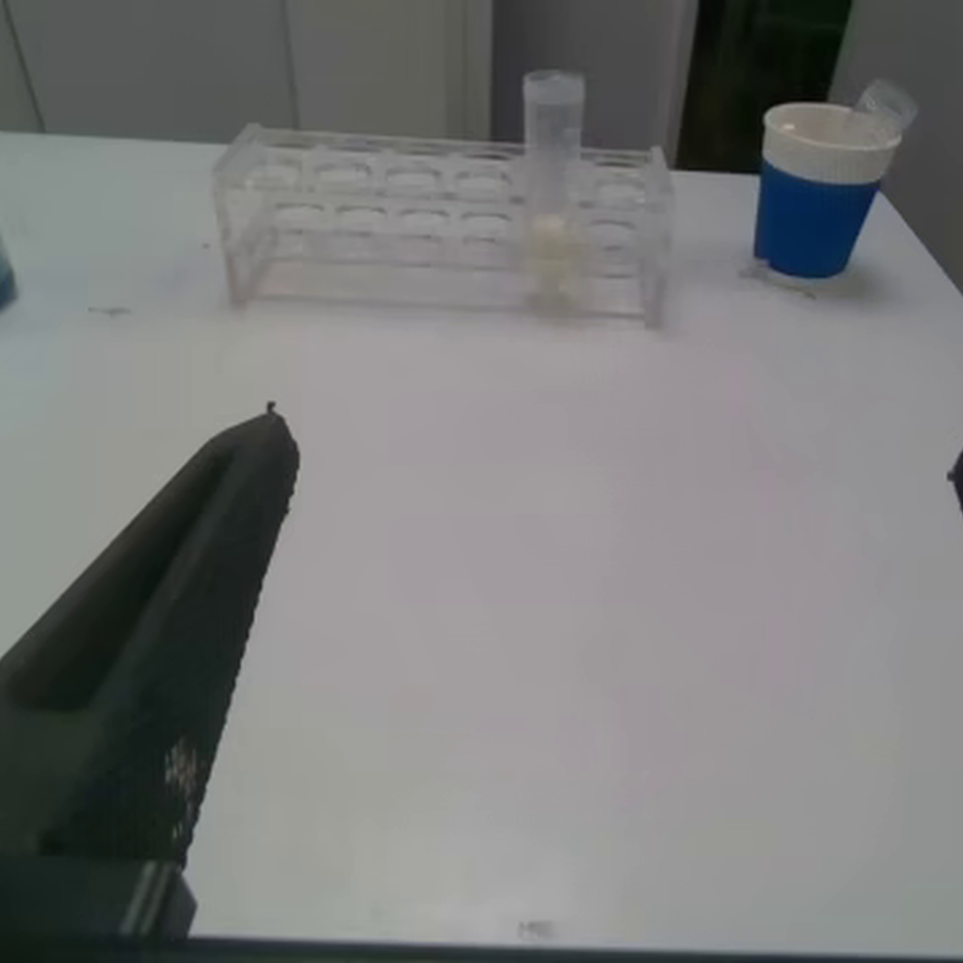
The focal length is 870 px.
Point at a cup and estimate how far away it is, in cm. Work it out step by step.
Pixel: (830, 145)
Edge pixels: (819, 275), (835, 105)
Size in pixels = √((835 − 819)² + (275 − 105)²) = 171 px
Real size ≈ 10.0 cm
Depth = focal length × real size ÷ size in pixels = 870 × 10.0 ÷ 171 = 50.9 cm
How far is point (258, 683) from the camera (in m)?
0.29
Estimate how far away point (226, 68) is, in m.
1.30
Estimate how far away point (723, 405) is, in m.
0.43
